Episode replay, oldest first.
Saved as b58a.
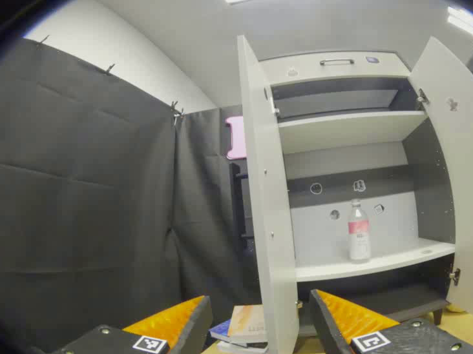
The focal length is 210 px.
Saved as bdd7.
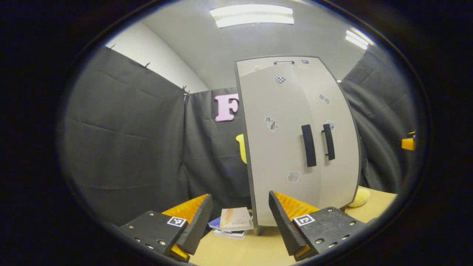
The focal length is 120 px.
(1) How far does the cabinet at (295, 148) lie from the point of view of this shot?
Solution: 0.432 metres
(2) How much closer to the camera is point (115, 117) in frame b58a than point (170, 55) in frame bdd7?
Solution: 0.685 metres
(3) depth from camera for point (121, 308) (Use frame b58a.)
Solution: 0.615 metres
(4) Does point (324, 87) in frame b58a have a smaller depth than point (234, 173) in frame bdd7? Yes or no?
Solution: yes
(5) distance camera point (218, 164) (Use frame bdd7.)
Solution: 0.920 metres
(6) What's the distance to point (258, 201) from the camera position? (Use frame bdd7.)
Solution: 0.429 metres
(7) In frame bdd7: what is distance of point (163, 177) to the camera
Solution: 0.674 metres
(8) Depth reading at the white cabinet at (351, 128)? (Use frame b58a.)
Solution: 0.579 metres
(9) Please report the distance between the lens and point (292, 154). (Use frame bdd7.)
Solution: 0.431 metres
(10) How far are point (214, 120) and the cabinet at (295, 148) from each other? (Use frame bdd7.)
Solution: 0.751 metres
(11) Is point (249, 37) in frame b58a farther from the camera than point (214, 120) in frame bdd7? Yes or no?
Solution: yes
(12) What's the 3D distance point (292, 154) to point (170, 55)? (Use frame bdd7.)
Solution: 2.750 metres
